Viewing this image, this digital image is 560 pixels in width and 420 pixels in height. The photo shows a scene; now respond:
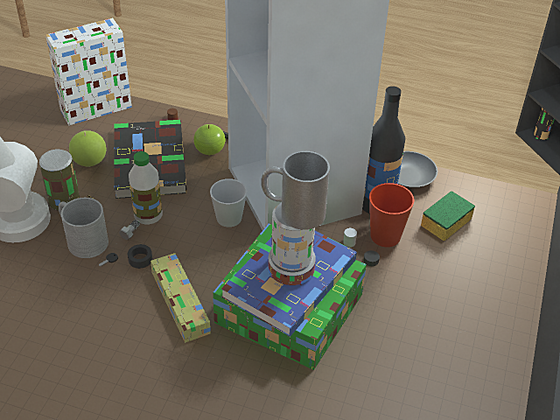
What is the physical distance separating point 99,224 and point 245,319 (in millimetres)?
362

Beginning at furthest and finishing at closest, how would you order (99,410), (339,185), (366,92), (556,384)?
1. (339,185)
2. (366,92)
3. (99,410)
4. (556,384)

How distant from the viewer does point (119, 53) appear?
1.937 metres

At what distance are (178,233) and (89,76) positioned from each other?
45.5 centimetres

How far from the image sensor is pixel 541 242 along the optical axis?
1.766 m

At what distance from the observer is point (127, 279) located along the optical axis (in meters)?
1.667

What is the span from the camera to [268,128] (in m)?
1.551

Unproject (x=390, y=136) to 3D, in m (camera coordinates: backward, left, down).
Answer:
(-1.670, -0.218, -0.146)

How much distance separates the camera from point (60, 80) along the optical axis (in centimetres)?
190.9

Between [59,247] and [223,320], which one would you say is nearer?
[223,320]

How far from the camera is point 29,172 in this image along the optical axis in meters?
1.673

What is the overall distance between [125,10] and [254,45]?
6.580ft

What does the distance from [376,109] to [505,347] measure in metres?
1.650

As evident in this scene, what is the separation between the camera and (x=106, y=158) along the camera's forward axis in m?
1.919

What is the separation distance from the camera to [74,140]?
6.091ft

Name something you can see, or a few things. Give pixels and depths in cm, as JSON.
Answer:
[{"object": "mug", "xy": [84, 235], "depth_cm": 165.9}, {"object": "book", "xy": [284, 298], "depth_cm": 149.6}]

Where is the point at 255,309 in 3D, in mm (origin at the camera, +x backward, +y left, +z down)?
(-1486, 44, 174)

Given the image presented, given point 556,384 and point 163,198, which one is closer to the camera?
point 556,384
